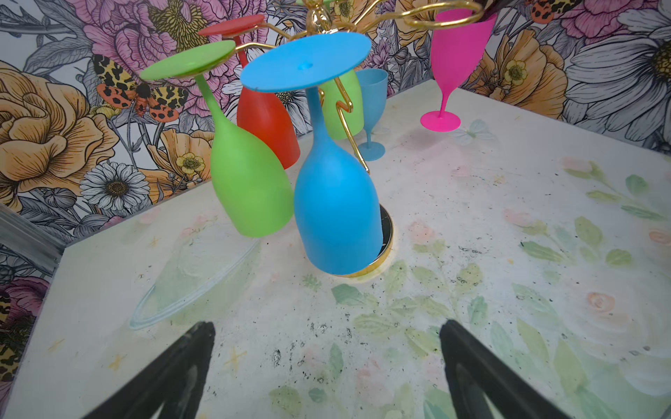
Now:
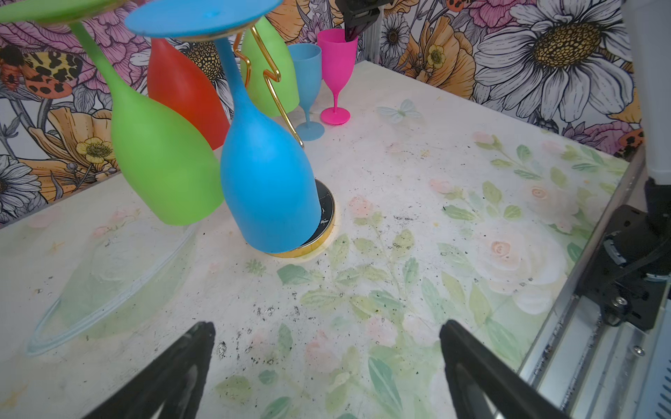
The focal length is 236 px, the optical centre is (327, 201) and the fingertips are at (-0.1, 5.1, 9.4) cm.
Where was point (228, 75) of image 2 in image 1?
[312, 114]
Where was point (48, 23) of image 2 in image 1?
[181, 77]
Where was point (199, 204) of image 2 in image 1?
[271, 220]
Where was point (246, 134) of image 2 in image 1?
[322, 164]
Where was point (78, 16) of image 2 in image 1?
[202, 70]
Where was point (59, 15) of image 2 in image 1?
[190, 70]
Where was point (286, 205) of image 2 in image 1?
[351, 231]
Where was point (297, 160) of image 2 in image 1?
[365, 189]
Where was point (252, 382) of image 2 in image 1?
[302, 396]
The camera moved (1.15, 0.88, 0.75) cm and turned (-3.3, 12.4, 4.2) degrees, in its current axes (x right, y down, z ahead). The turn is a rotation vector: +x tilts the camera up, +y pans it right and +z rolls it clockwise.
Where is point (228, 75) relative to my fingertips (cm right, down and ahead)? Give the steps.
In image 1: (312, 114)
Lens distortion: small
Corrected for the turn = (312, 114) rotated by (3.3, -12.4, -4.2) degrees = (251, 97)
Shift in x = 251 - 228 = 23 px
Pixels from centre = 251 - 327 = -76 px
Depth = (focal length * move right - pixels from centre * move ahead) / shift = (236 * 1.15 - (-76) * 0.75) / 23 = (271.4 - (-57)) / 23 = 328.4 / 23 = 14.3 cm
Right of the camera ≈ -6.0 cm
Down from the camera ≈ -7.1 cm
Offset = (right, down, depth) - fingertips = (-6.0, -7.1, 14.3) - (-0.1, 5.1, 9.4) = (-5.9, -12.2, 4.9) cm
Would the fingertips close on that exact spot? no
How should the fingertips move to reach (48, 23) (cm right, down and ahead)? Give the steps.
In image 1: (181, 77)
Lens distortion: small, but non-square pixels can throw off triangulation
Depth by eye ≈ 13.3 cm
Right of the camera ≈ -15.8 cm
Down from the camera ≈ -9.5 cm
Offset = (right, down, depth) - fingertips = (-15.8, -9.5, 13.3) - (-0.1, 5.1, 9.4) = (-15.7, -14.6, 3.9) cm
Would the fingertips close on that exact spot? no
